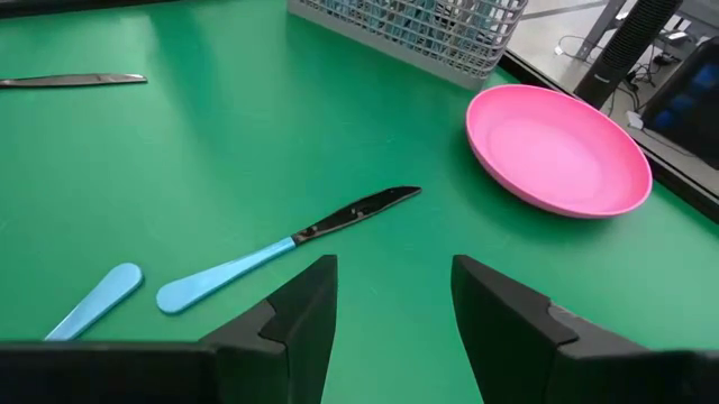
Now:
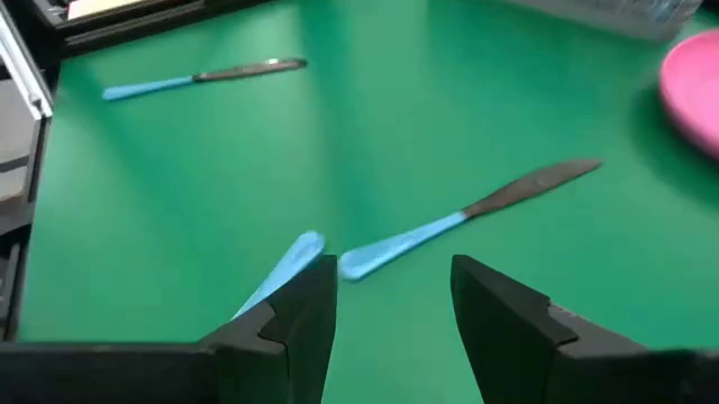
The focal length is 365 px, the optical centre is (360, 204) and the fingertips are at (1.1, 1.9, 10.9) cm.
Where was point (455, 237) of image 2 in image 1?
[286, 263]
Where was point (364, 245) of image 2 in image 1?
[188, 275]
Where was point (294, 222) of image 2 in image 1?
[110, 254]
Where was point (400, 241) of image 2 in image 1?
[227, 270]
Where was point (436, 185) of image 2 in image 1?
[269, 211]
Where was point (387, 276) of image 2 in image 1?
[209, 309]
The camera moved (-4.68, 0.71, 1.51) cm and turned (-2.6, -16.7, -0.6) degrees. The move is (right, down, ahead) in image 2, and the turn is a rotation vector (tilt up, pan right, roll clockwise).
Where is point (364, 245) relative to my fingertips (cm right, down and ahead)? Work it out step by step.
Same point in image 1: (188, 275)
Lens distortion: small
Corrected for the turn = (188, 275) rotated by (2.6, 16.7, 0.6) degrees = (305, 251)
Parallax in x = 305 - 364 = -59 px
Pixels from centre = 305 - 360 = -55 px
Depth = (focal length · move right - pixels from centre · move ahead) / parallax = (365 · (-4.68) - (-55) · 1.51) / (-59) = (-1708.2 - (-83.05)) / (-59) = -1625.15 / (-59) = 27.5 cm
Right of the camera = (x - centre x) · depth / focal length = (364 - 360) · 27.5 / 365 = 0.3 cm
Down from the camera = (y - centre y) · depth / focal length = (245 - 204) · 27.5 / 365 = 3.1 cm
Offset = (right, down, depth) - fingertips = (0.3, 3.1, 27.5) - (1.1, 1.9, 10.9) = (-0.8, 1.2, 16.6) cm
If I closed now, would that point be between the fingertips? no
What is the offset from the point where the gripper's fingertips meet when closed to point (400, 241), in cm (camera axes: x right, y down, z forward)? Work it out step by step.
Same point in image 1: (227, 270)
Lens distortion: small
Corrected for the turn = (227, 270) rotated by (2.6, 16.7, 0.6) degrees = (339, 249)
Parallax in x = 339 - 400 = -61 px
Pixels from centre = 339 - 360 = -21 px
Depth = (focal length · move right - pixels from centre · move ahead) / parallax = (365 · (-4.68) - (-21) · 1.51) / (-61) = (-1708.2 - (-31.71)) / (-61) = -1676.49 / (-61) = 27.5 cm
Right of the camera = (x - centre x) · depth / focal length = (400 - 360) · 27.5 / 365 = 3.0 cm
Down from the camera = (y - centre y) · depth / focal length = (241 - 204) · 27.5 / 365 = 2.8 cm
Offset = (right, down, depth) - fingertips = (3.0, 2.8, 27.5) - (1.1, 1.9, 10.9) = (1.9, 0.9, 16.6) cm
If I closed now, would that point be between the fingertips? no
